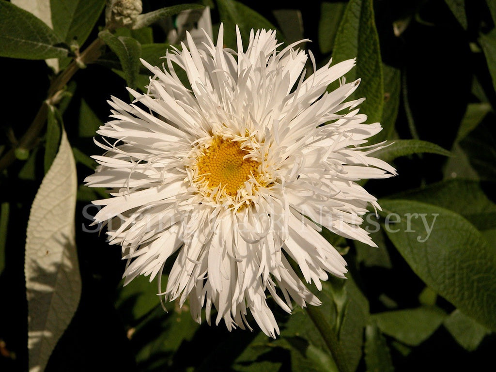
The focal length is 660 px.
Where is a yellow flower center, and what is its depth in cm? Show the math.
Pixel: (226, 166)
Edges: (200, 157), (255, 175)
Apparent size = √((255 − 200)² + (175 − 157)²) = 58 px
True size ≈ 2.0 cm
Distance = focal length × true size / apparent size = 660 × 2.0 / 58 = 22.8 cm
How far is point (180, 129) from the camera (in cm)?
21.0
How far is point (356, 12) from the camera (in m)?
0.21
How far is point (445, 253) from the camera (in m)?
0.23
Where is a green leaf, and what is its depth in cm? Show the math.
Pixel: (408, 149)
Edges: (373, 153), (449, 151)
Apparent size = √((449 − 373)² + (153 − 151)²) = 76 px
True size ≈ 2.5 cm
Distance = focal length × true size / apparent size = 660 × 2.5 / 76 = 21.7 cm
